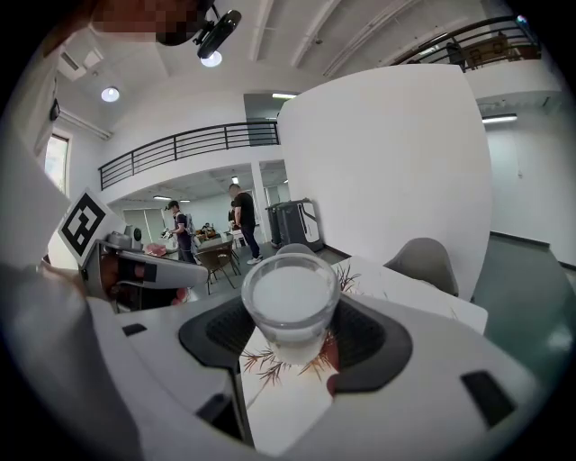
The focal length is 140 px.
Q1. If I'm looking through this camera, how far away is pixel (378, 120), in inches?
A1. 41.3in.

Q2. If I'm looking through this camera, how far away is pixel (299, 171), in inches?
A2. 121.2in.

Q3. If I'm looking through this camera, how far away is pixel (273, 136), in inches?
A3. 152.2in.

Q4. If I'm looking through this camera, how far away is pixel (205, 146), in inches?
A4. 126.8in.

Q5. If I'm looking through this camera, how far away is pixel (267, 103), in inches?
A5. 173.0in.

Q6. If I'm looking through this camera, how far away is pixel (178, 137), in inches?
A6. 114.2in.

